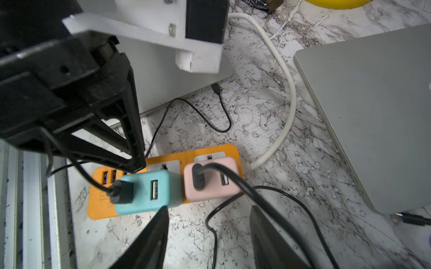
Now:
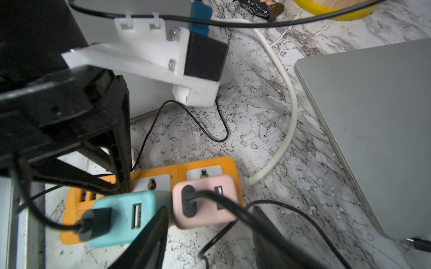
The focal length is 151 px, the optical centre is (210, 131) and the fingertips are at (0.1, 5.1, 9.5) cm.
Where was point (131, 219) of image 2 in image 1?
[149, 192]
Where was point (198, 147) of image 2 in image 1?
[203, 137]
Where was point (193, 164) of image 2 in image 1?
[199, 150]
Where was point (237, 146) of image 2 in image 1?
[240, 135]
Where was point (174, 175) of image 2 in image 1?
[183, 161]
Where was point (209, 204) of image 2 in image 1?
[215, 178]
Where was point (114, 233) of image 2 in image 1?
[136, 203]
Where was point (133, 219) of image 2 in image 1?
[151, 192]
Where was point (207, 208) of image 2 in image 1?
[213, 183]
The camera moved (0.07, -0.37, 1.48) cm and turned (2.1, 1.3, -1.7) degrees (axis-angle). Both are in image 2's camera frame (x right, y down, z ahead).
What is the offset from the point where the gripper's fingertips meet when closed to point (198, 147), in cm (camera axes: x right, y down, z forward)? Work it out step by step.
Same point in image 1: (203, 137)
Lens distortion: small
With the camera's turn undone = (203, 137) rotated by (-2.1, -1.3, 1.7) degrees = (199, 142)
Shift in y = 142 - 147 = -5 px, too small to triangulate
Depth ≈ 18.6 cm
Right of the camera ≈ -1.5 cm
Down from the camera ≈ 1.8 cm
From the fingertips = (right, down, depth) - fingertips = (-1.5, 1.8, 18.6) - (0.1, 5.1, 9.5) = (-1.6, -3.3, 9.1) cm
Between the fingers? no
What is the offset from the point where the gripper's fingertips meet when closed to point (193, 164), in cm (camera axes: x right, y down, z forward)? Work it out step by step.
Same point in image 1: (199, 150)
Lens distortion: small
With the camera's turn undone = (199, 150) rotated by (-2.1, -1.3, 1.7) degrees = (195, 155)
Shift in y = 155 - 164 = -9 px, too small to triangulate
Depth ≈ 14.3 cm
Right of the camera ≈ -1.7 cm
Down from the camera ≈ 2.9 cm
From the fingertips = (right, down, depth) - fingertips = (-1.7, 2.9, 14.3) - (0.1, 5.1, 9.5) = (-1.8, -2.2, 4.8) cm
Between the fingers? no
